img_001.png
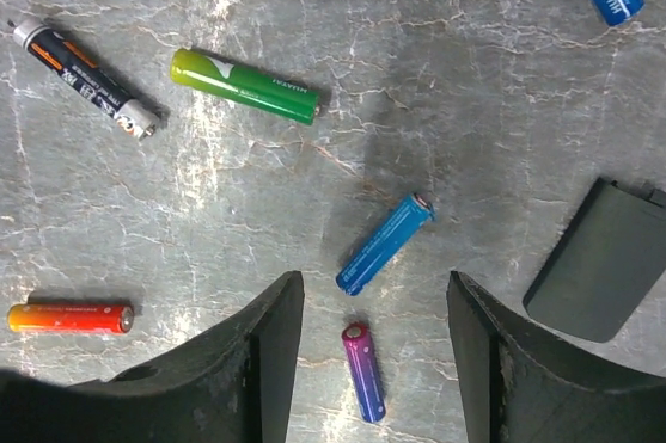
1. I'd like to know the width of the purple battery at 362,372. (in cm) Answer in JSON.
{"result_cm": 1.1}
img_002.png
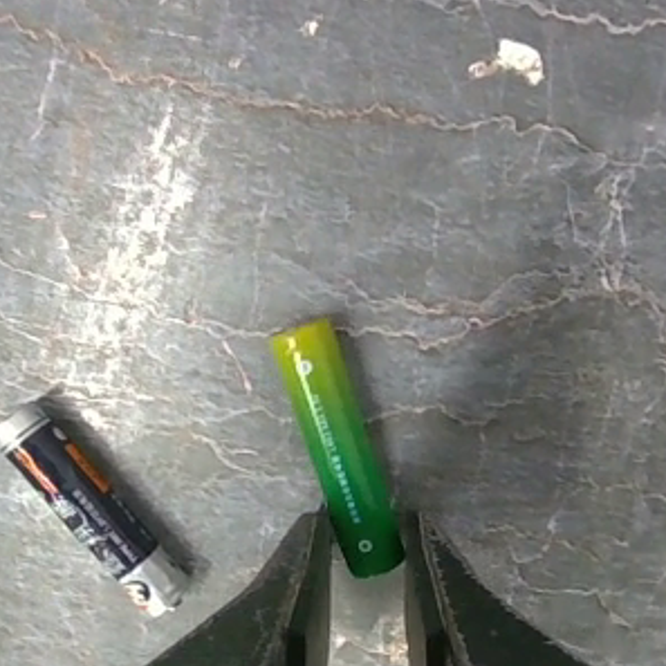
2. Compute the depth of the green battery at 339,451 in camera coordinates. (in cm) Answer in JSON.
{"result_cm": 14.3}
